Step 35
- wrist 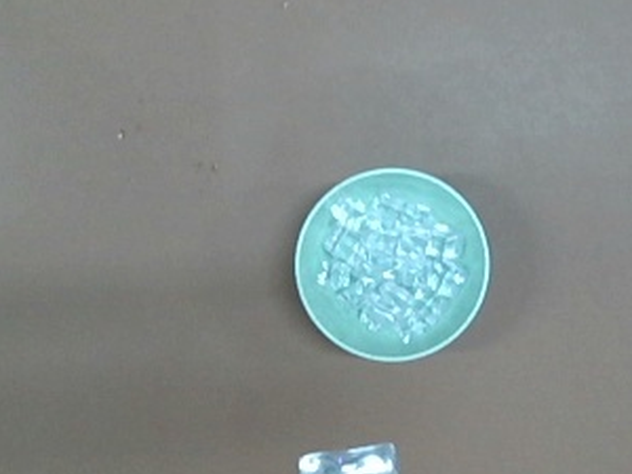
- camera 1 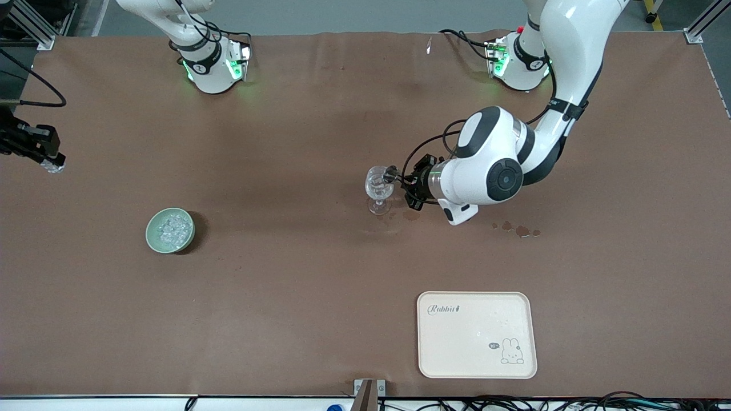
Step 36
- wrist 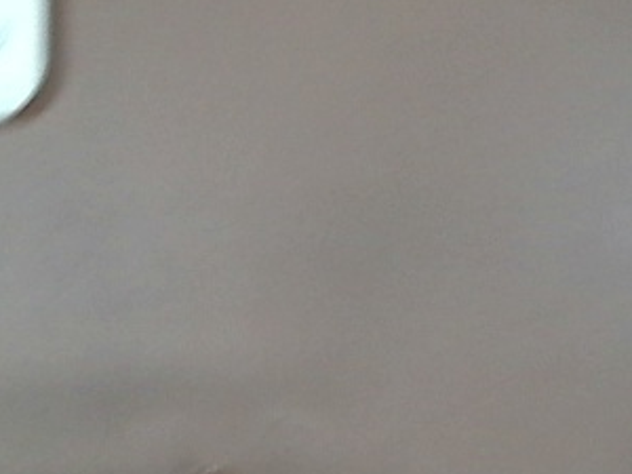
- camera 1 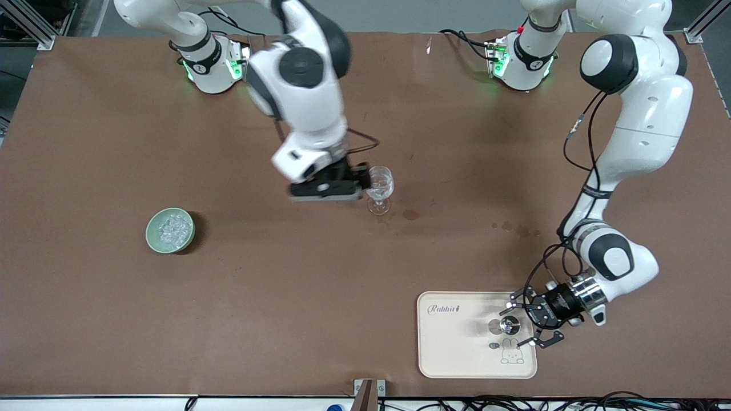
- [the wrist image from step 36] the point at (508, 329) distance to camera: 44 cm
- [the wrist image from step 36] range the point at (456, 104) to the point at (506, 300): 11 cm
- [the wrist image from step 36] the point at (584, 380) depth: 43 cm
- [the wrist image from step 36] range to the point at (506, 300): 45 cm
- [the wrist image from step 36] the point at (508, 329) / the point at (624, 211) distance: 9 cm
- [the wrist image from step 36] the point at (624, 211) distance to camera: 44 cm
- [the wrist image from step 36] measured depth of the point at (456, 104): 46 cm
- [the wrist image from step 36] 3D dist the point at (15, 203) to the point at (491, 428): 31 cm
